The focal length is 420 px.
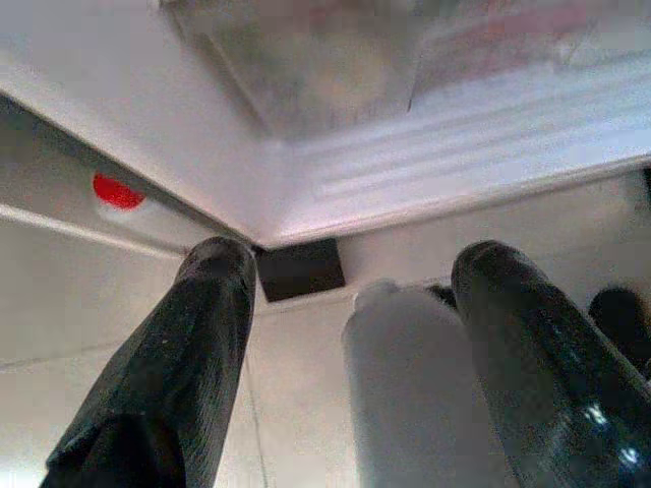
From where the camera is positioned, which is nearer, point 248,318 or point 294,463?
point 248,318

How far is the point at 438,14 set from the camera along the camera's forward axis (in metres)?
0.295

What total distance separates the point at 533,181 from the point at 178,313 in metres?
0.533

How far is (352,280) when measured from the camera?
60.5cm

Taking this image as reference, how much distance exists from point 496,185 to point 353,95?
0.777 ft

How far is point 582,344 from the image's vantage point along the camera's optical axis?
62mm

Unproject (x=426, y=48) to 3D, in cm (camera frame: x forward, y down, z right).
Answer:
(33.1, -15.6, 7.8)

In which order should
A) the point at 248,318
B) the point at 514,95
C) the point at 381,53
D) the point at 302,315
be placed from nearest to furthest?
the point at 248,318
the point at 381,53
the point at 514,95
the point at 302,315

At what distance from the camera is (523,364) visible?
0.227ft

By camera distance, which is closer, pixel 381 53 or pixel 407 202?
pixel 381 53

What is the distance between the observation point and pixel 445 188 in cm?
51.9

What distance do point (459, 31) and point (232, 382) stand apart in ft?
1.072

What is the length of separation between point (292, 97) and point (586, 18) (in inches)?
9.88

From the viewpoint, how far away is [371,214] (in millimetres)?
530

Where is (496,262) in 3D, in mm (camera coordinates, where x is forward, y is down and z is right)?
(88, 4, 35)

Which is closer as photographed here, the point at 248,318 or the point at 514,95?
the point at 248,318

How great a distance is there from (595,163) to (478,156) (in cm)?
14.4

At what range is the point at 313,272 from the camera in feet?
1.842

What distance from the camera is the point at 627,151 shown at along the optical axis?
51.0 cm

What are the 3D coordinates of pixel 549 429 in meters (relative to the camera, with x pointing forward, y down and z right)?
(0.062, 0.028, 0.033)

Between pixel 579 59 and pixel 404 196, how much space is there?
228mm

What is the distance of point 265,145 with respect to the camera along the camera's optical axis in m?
0.437

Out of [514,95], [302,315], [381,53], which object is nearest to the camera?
[381,53]
